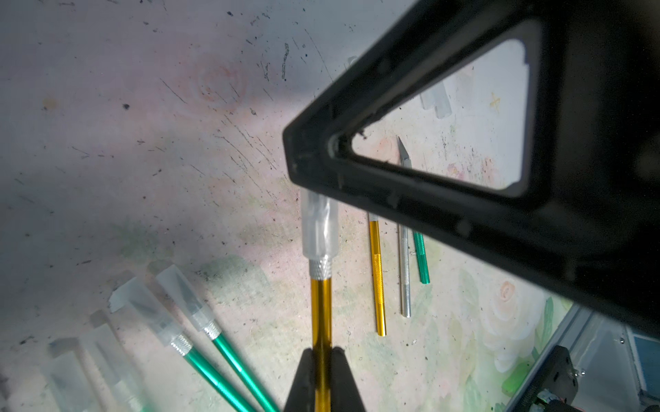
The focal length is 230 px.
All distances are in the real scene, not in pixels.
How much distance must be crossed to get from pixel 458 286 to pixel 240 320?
22.1 cm

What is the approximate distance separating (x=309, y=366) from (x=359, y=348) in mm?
128

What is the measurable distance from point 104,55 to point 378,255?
0.709 ft

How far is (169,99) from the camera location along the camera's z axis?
0.142 metres

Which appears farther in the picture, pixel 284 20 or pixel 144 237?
pixel 284 20

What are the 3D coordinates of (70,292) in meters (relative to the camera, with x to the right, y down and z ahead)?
(-0.132, 0.036, 0.120)

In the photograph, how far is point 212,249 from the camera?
14.9cm

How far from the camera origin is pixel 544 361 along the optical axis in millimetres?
307

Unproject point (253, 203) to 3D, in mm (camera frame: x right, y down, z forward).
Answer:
(-49, -10, 160)

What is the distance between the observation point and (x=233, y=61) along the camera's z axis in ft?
0.521

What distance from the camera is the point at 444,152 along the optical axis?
246 millimetres

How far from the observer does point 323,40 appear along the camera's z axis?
189 millimetres

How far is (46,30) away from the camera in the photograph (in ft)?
0.396

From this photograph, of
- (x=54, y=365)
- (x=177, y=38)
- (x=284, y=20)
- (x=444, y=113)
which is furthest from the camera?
(x=444, y=113)

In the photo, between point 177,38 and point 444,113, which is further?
point 444,113

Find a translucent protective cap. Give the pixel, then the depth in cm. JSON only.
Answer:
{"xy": [318, 228], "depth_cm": 8.1}

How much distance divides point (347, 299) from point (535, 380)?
0.301m

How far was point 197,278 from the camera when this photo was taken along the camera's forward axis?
0.145 meters

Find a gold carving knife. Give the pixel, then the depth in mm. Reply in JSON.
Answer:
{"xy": [321, 313], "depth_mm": 85}
